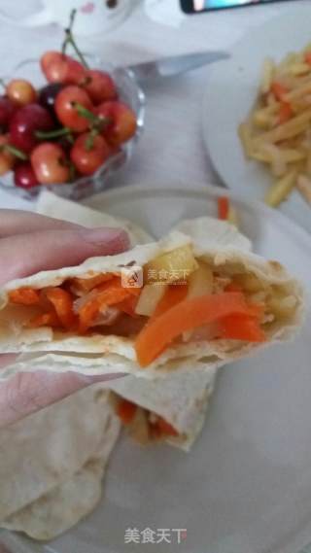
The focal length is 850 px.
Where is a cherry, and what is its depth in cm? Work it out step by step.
Pixel: (29, 126)
Edge pixels: (16, 146), (42, 107)
Apparent size = √((42 − 16)² + (146 − 107)²) = 47 px
Real size ≈ 2.3 cm
Depth = focal length × real size ÷ apparent size = 850 × 2.3 ÷ 47 = 41.6 cm
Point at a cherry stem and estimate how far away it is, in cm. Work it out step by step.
Pixel: (72, 40)
Edge pixels: (72, 10), (86, 68)
Apparent size = √((86 − 72)² + (68 − 10)²) = 60 px
Real size ≈ 3.1 cm
Depth = focal length × real size ÷ apparent size = 850 × 3.1 ÷ 60 = 43.9 cm
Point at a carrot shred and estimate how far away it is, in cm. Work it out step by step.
Pixel: (186, 322)
Edge pixels: (135, 347), (242, 294)
Apparent size = √((242 − 135)² + (347 − 294)²) = 119 px
Real size ≈ 4.2 cm
Depth = focal length × real size ÷ apparent size = 850 × 4.2 ÷ 119 = 30.0 cm
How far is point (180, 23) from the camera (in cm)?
50.5
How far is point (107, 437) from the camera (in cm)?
40.2
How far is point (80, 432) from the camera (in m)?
0.402
